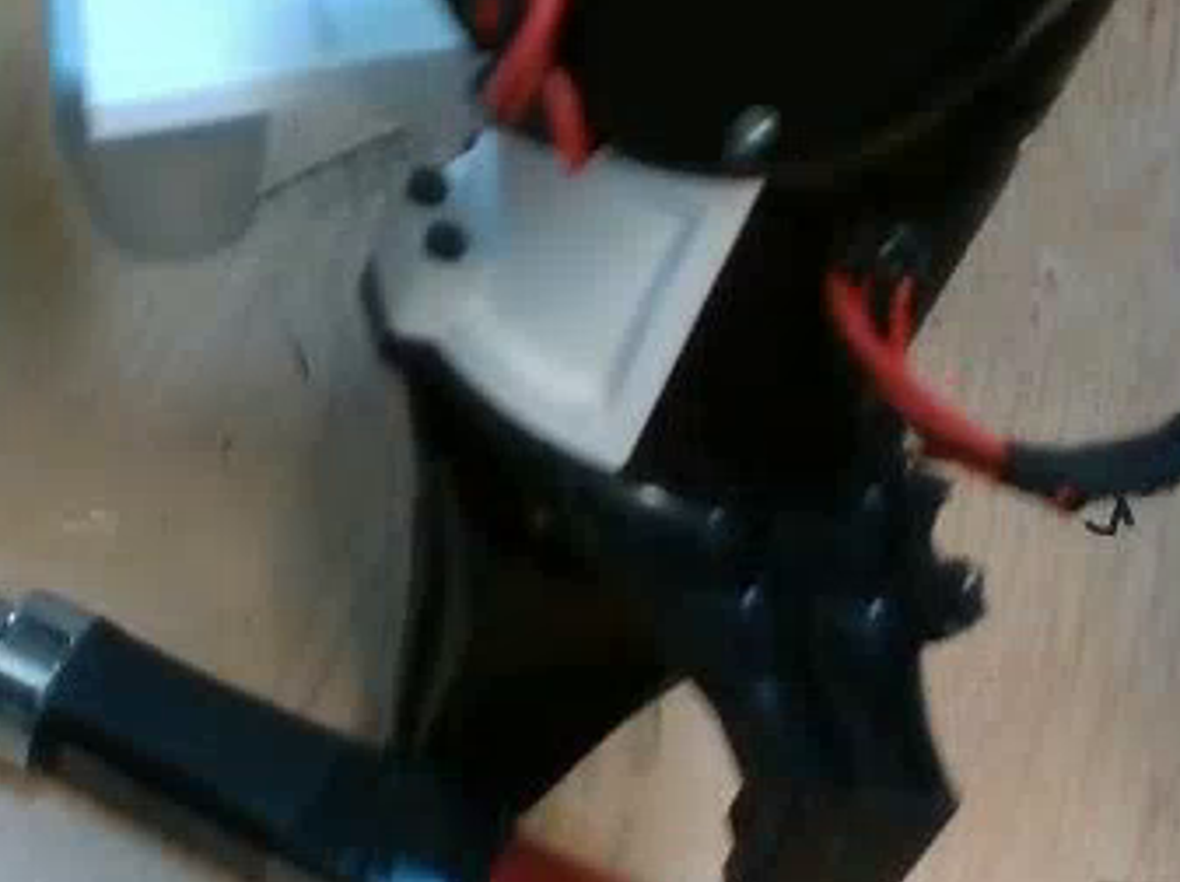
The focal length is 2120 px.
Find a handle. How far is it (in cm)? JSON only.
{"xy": [337, 824], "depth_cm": 31.5}
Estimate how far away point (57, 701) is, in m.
0.320
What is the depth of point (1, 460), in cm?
35.8
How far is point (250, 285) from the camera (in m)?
0.380
